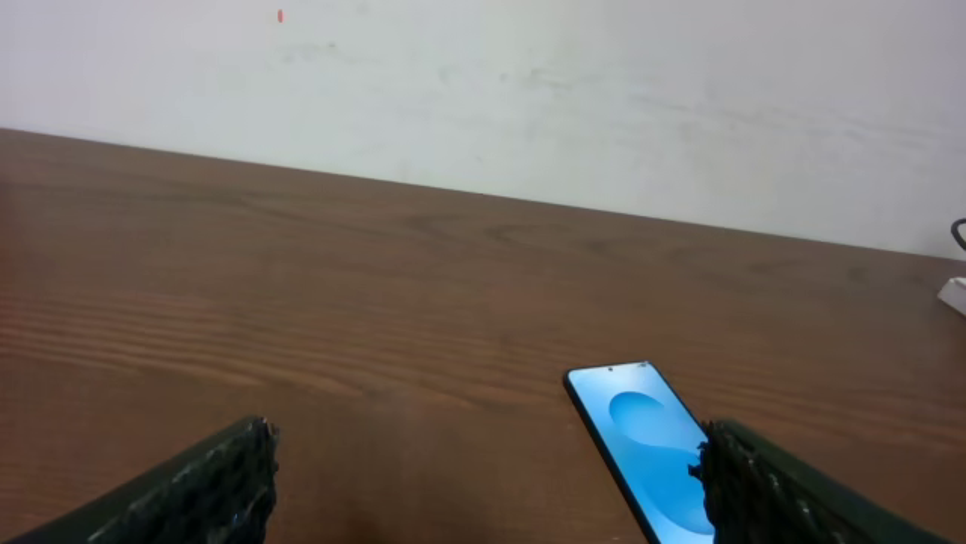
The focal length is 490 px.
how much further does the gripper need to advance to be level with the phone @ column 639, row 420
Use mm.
174 millimeters

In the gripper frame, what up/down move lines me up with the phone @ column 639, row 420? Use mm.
Down 156 millimeters

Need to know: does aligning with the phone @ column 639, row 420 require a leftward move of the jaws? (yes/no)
No

